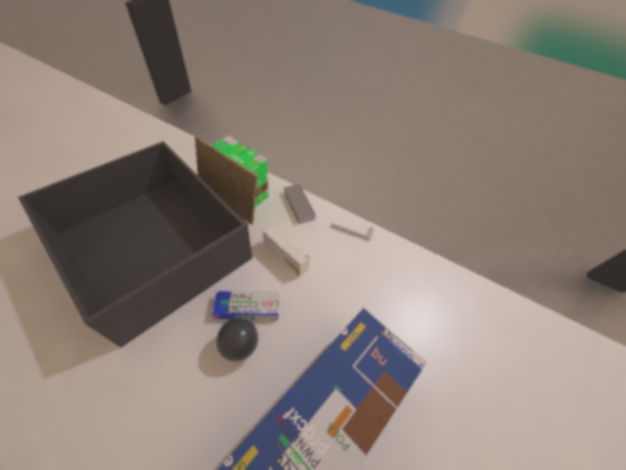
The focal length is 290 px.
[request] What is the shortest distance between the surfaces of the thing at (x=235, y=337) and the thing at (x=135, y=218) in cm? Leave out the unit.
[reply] 6
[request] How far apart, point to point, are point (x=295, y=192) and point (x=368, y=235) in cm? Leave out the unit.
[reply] 12
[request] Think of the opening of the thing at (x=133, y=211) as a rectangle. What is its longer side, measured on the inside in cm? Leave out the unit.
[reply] 17
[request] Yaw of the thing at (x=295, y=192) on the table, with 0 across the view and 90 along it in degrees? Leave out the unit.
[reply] 68
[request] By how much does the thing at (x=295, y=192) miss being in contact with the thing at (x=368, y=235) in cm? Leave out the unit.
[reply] 2
